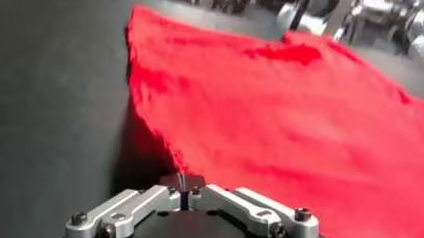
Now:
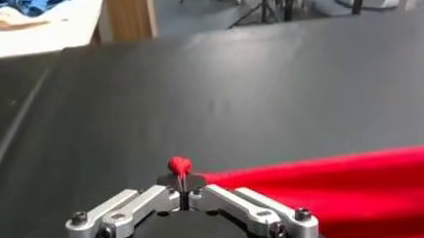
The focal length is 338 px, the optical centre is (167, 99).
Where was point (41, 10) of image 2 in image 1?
out of view
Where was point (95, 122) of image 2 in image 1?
[24, 24]
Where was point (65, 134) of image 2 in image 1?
out of view
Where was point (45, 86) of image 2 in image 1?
out of view
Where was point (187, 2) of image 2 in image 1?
out of view
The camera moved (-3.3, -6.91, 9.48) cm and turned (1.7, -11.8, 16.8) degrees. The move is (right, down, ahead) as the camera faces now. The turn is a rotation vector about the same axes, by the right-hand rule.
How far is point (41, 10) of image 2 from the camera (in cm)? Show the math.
Same point in image 1: out of view, so can't triangulate
Estimated depth ≈ 73.8 cm
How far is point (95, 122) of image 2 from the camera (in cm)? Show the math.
Same point in image 1: (24, 24)
Lens distortion: small
With the camera's turn undone = (24, 24) rotated by (-1.7, 11.8, -16.8) degrees = (87, 71)
Shift in y = 71 − 122 = -51 px
Pixels from centre = 71 − 99 = -28 px
Depth = (focal length × move down − pixels from centre × move ahead) ÷ shift = (338 × (-6.91) − (-28) × 9.48) ÷ (-51) = (-2335.58 − (-265.44)) ÷ (-51) = -2070.14 ÷ (-51) = 40.6 cm
